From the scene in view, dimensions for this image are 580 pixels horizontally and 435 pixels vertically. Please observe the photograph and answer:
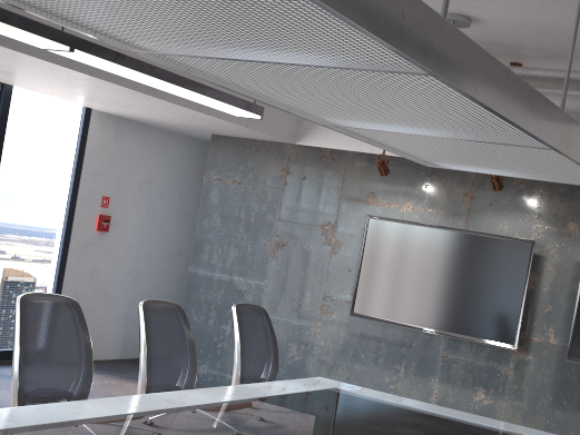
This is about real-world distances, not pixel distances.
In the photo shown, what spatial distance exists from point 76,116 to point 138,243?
169cm

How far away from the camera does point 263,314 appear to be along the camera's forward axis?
21.6 ft

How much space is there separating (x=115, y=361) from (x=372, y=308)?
317cm

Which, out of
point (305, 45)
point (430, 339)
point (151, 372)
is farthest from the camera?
point (430, 339)

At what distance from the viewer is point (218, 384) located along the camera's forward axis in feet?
32.5

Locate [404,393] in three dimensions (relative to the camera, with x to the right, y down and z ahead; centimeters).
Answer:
(105, 160, 891)

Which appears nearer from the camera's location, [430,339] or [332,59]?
[332,59]

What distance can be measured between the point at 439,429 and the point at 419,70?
8.40ft

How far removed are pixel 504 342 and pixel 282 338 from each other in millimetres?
2286

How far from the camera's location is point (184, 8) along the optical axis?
3.15 m

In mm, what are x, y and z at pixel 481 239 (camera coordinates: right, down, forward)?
(1677, 195, 8569)

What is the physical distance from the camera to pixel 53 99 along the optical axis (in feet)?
31.3

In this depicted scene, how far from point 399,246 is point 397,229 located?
0.15 metres

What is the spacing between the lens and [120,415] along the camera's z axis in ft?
14.5

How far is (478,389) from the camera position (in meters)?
8.58

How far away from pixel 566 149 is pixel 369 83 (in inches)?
57.5

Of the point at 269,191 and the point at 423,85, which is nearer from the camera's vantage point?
the point at 423,85

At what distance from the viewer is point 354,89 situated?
4.17 metres

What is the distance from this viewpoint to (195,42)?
3.73 meters

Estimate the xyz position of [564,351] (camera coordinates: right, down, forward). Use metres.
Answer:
(2.33, 1.13, 8.23)

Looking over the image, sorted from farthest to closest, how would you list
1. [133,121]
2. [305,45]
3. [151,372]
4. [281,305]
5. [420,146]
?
[133,121] > [281,305] > [420,146] > [151,372] > [305,45]

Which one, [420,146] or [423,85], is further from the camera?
[420,146]

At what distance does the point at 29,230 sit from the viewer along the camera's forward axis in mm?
9491
